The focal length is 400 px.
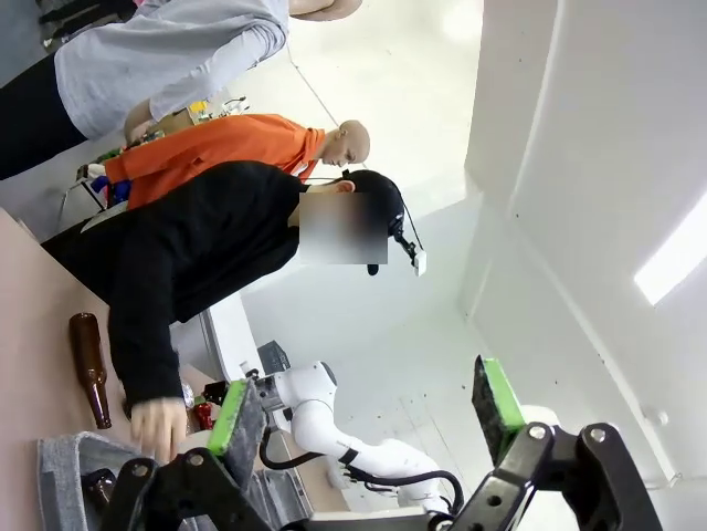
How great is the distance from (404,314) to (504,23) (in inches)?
112.68

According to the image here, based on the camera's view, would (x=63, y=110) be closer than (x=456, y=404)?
Yes

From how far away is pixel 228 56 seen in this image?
69.3cm

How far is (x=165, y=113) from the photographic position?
0.677 metres

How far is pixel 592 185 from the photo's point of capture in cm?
163.5

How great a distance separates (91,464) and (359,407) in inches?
144.94

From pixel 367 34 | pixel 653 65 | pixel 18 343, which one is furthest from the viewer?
pixel 367 34

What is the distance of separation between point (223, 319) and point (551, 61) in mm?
1877

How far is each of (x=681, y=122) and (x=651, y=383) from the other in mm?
1406

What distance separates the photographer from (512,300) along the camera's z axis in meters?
2.948

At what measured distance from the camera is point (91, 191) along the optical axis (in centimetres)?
205.1

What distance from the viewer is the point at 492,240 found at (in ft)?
9.279

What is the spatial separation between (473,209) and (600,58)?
1.651 metres

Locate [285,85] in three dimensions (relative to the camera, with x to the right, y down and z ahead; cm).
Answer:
(-80.4, -217.5, 428.3)

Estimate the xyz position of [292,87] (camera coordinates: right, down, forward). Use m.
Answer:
(-0.717, -2.122, 4.245)

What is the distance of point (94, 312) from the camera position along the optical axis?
66.3cm

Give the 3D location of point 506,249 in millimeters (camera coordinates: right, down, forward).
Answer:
(1076, -160, 2688)

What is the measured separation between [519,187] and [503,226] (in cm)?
41.6

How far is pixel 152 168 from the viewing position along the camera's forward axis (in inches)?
41.18

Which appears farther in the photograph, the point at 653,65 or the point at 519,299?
the point at 519,299

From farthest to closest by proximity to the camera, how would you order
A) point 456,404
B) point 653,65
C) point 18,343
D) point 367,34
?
point 367,34, point 456,404, point 653,65, point 18,343

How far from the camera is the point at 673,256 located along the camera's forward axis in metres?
1.313

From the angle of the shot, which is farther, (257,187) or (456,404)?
(456,404)
